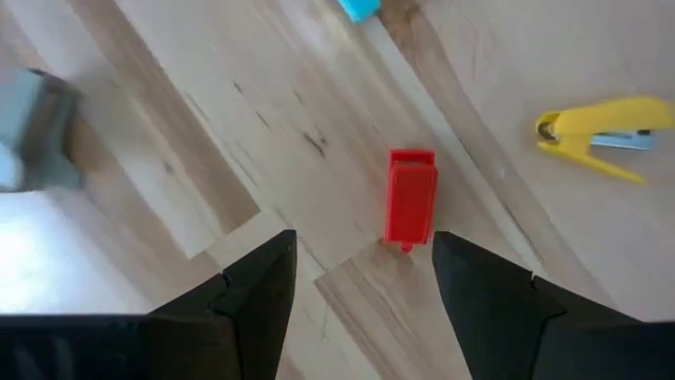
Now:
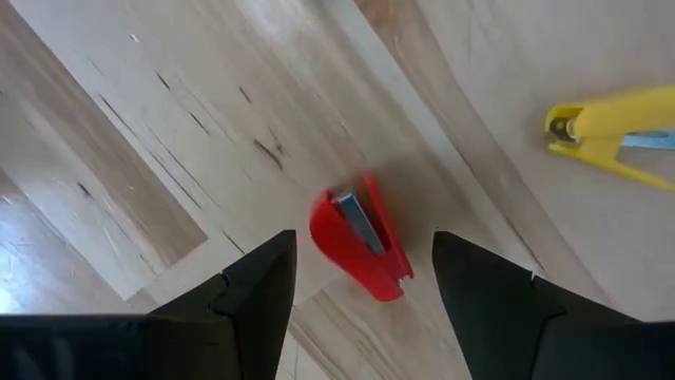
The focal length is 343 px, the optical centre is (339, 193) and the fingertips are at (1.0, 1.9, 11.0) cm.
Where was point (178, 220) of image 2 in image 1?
[239, 195]
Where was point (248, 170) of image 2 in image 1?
[297, 157]
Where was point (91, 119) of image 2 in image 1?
[178, 111]
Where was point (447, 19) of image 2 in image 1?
[458, 46]
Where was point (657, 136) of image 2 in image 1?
[622, 137]
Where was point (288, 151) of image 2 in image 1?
[329, 143]
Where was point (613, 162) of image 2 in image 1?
[585, 156]
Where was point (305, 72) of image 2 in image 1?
[346, 83]
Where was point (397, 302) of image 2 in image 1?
[411, 270]
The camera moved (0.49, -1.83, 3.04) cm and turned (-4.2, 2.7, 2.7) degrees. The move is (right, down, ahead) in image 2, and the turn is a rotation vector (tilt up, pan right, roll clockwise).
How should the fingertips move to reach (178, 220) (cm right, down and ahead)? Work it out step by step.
Same point in image 1: (239, 195)
Lens distortion: small
Corrected for the turn = (239, 195) rotated by (4.2, -2.7, -2.7) degrees = (221, 175)
Shift in y = 175 - 220 = -45 px
Pixels from centre = 175 - 193 = -18 px
Depth = (focal length · move down - pixels from centre · move ahead) / shift = (343 · (-1.83) - (-18) · 3.04) / (-45) = (-627.69 - (-54.72)) / (-45) = -572.97 / (-45) = 12.7 cm
Right of the camera = (x - centre x) · depth / focal length = (178 - 339) · 12.7 / 343 = -6.0 cm
Down from the camera = (y - centre y) · depth / focal length = (220 - 193) · 12.7 / 343 = 1.0 cm
From the fingertips = (right, down, depth) - fingertips = (-6.0, 1.0, 12.7) - (1.0, 1.9, 11.0) = (-7.0, -0.9, 1.7) cm
Between the fingers? no
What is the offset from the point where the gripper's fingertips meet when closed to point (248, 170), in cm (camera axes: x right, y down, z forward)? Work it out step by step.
Same point in image 1: (297, 157)
Lens distortion: small
Corrected for the turn = (297, 157) rotated by (4.2, -2.7, -2.7) degrees = (278, 133)
Shift in y = 133 - 170 = -37 px
Pixels from centre = 133 - 193 = -60 px
Depth = (focal length · move down - pixels from centre · move ahead) / shift = (343 · (-1.83) - (-60) · 3.04) / (-37) = (-627.69 - (-182.4)) / (-37) = -445.29 / (-37) = 12.0 cm
Right of the camera = (x - centre x) · depth / focal length = (248 - 339) · 12.0 / 343 = -3.2 cm
Down from the camera = (y - centre y) · depth / focal length = (170 - 193) · 12.0 / 343 = -0.8 cm
From the fingertips = (right, down, depth) - fingertips = (-3.2, -0.8, 12.0) - (1.0, 1.9, 11.0) = (-4.2, -2.7, 1.0) cm
Between the fingers? no
